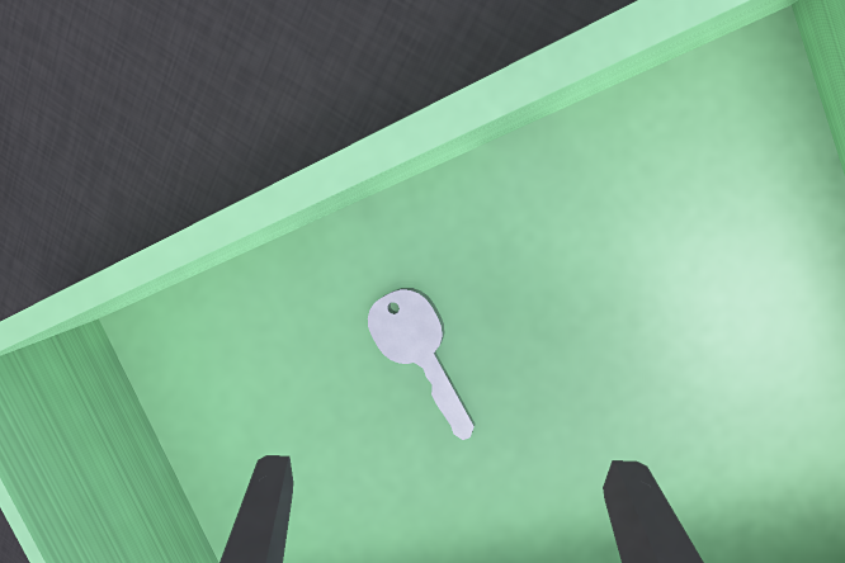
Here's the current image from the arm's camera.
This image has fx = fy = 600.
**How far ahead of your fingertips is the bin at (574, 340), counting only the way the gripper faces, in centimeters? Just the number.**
7.1

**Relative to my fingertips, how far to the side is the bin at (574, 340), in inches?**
1.7 right

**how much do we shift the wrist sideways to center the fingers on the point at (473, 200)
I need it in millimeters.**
13 right

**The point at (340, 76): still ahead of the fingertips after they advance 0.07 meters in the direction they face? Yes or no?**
Yes

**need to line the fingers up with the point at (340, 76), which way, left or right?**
left

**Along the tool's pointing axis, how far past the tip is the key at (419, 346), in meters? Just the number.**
0.080

